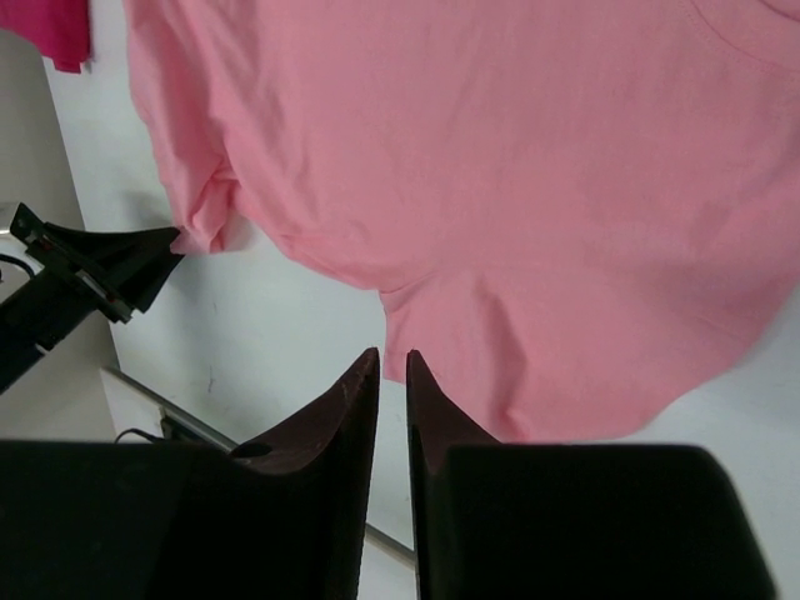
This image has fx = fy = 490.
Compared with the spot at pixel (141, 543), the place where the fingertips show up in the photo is higher.
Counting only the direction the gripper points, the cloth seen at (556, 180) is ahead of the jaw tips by 0.123 metres.
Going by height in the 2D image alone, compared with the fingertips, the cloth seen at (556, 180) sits higher.
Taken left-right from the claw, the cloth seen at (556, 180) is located 0.078 metres to the right.
